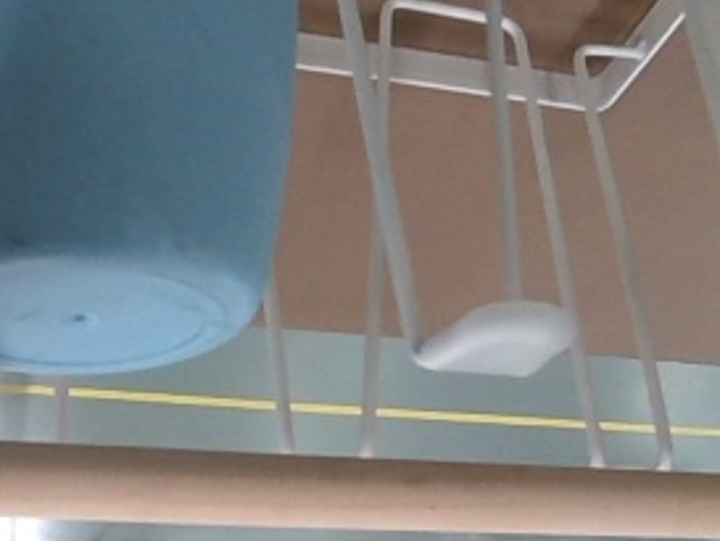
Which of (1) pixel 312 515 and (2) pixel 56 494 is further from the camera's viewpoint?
(1) pixel 312 515

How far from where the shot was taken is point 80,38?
0.137 m

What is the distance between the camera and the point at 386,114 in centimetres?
36.0

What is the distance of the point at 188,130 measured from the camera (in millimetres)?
141

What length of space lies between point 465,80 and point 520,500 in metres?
0.182

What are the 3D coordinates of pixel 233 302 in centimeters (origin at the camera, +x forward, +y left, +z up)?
(14.7, 1.8, -0.5)

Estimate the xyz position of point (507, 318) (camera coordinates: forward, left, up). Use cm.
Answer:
(16.5, -2.3, -0.8)

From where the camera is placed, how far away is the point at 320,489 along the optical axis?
19.7 centimetres

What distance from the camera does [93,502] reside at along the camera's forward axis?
178 mm

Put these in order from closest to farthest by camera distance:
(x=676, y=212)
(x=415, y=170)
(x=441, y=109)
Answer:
(x=441, y=109) → (x=415, y=170) → (x=676, y=212)

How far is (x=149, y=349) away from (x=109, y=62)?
0.145ft

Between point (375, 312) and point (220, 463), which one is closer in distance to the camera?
point (220, 463)

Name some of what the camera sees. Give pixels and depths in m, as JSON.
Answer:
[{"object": "light-blue cup", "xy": [67, 3], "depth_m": 0.138}, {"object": "wooden rod", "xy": [301, 486], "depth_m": 0.196}]

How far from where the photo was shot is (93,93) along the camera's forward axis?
0.136 meters

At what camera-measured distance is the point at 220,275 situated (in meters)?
0.143

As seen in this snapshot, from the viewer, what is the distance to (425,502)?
20.3cm

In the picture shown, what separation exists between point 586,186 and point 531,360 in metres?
0.263

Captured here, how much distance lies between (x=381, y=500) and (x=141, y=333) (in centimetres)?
7.2
